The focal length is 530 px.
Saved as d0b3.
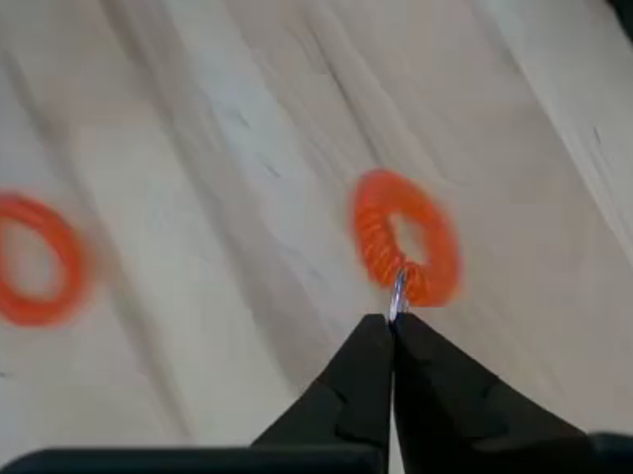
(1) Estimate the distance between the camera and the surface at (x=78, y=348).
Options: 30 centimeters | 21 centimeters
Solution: 21 centimeters
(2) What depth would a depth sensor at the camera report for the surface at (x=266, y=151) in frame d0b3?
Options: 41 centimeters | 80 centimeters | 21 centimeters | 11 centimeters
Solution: 21 centimeters
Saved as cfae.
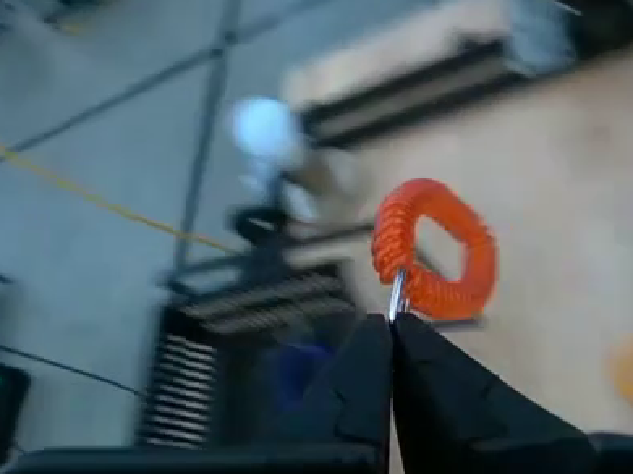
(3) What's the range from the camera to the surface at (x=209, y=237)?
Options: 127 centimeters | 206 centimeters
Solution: 206 centimeters
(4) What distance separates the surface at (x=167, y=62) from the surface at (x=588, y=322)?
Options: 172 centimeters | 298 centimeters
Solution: 298 centimeters
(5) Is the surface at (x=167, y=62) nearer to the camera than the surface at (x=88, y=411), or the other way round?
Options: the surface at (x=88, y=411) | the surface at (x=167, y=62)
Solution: the surface at (x=88, y=411)
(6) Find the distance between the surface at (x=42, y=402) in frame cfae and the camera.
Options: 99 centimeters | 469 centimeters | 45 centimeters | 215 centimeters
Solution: 215 centimeters
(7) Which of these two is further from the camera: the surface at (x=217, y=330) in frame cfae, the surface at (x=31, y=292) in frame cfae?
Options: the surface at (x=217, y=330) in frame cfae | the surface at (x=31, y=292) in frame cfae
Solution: the surface at (x=31, y=292) in frame cfae
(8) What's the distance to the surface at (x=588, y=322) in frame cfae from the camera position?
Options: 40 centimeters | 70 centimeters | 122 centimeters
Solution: 40 centimeters
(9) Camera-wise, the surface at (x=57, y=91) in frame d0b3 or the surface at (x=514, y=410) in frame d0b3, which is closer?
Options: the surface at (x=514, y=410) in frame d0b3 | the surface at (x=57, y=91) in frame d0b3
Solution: the surface at (x=514, y=410) in frame d0b3
